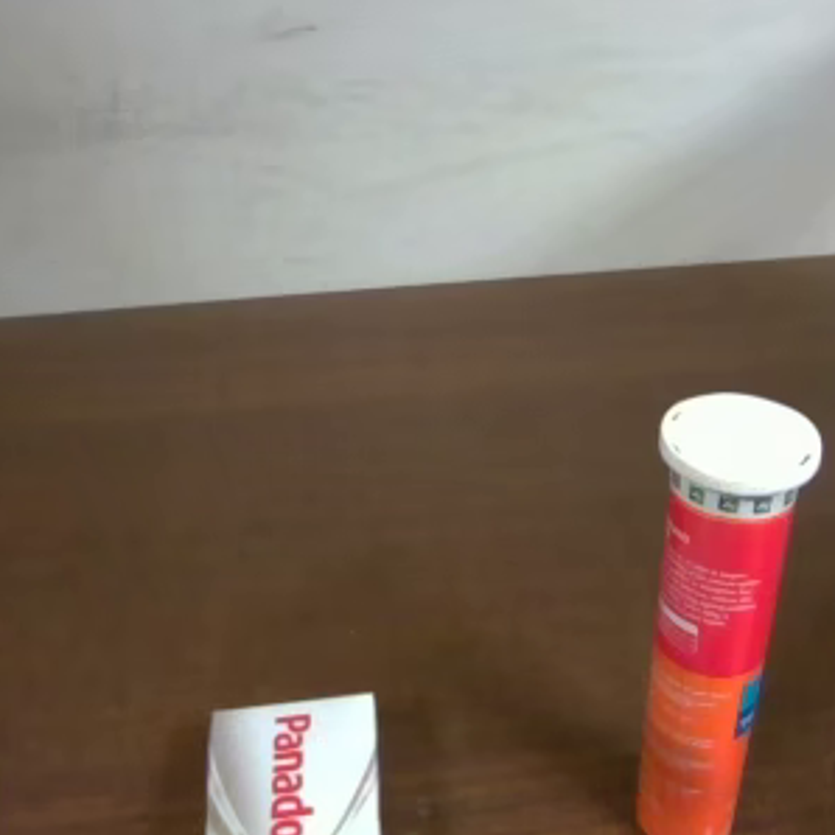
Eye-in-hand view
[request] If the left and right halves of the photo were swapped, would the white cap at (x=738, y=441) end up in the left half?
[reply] Yes.
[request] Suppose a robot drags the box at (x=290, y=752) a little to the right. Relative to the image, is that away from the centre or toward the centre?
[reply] Toward the centre.
